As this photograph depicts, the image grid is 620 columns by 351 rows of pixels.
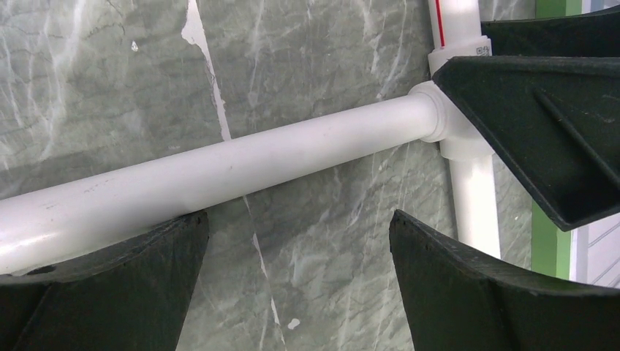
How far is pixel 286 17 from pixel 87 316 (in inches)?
5.73

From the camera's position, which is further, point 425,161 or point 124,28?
point 425,161

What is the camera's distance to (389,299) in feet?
0.69

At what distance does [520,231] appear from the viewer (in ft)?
0.86

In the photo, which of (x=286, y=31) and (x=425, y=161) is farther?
(x=425, y=161)

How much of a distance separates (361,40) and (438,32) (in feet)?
0.15

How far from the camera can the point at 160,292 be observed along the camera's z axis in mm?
104

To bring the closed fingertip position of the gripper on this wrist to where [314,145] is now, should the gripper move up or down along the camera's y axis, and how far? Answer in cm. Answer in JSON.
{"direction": "up", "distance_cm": 3.2}

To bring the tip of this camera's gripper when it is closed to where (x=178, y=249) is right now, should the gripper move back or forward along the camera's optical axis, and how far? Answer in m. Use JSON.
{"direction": "back", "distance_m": 0.032}

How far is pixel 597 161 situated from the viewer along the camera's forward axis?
11.4 centimetres

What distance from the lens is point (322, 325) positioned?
0.628ft

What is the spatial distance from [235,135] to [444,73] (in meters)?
0.10

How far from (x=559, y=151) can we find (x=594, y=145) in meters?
0.01

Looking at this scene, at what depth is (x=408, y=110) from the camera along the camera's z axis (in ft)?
0.54

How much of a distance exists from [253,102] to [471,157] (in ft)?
0.44

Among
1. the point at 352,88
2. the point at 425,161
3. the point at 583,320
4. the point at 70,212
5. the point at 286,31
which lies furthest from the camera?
the point at 425,161

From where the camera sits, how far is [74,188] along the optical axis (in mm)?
110

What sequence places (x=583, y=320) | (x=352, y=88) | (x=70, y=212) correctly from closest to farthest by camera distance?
(x=583, y=320), (x=70, y=212), (x=352, y=88)

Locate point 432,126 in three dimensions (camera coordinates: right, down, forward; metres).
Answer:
(0.067, -0.028, 0.171)

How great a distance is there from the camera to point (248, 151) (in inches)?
5.15

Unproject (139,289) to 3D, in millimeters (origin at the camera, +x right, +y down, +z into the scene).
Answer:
(-50, 33, 91)

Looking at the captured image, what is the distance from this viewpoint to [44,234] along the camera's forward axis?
0.10 metres

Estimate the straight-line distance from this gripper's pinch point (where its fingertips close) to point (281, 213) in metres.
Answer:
0.02

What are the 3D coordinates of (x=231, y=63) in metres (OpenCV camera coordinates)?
(-0.037, -0.054, 0.149)

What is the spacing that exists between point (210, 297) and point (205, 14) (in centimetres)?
13.5

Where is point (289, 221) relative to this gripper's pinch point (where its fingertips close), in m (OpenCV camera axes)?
(-0.004, 0.006, 0.023)
